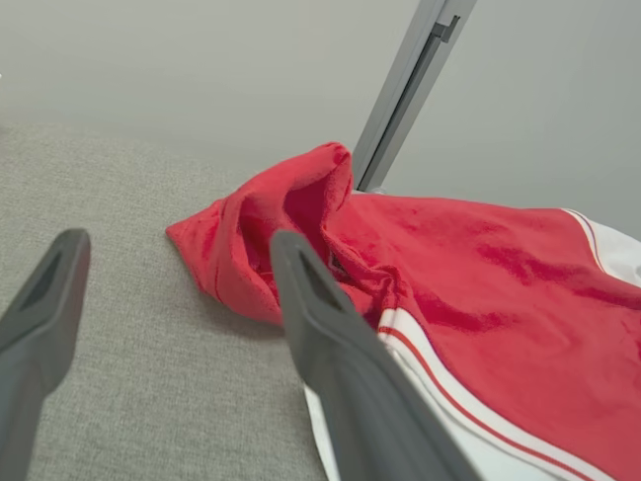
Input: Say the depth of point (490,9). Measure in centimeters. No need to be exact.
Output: 67
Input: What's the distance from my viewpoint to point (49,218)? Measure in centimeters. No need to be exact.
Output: 27
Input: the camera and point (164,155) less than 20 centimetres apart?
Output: no
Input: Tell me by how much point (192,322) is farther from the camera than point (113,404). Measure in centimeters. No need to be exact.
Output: 5
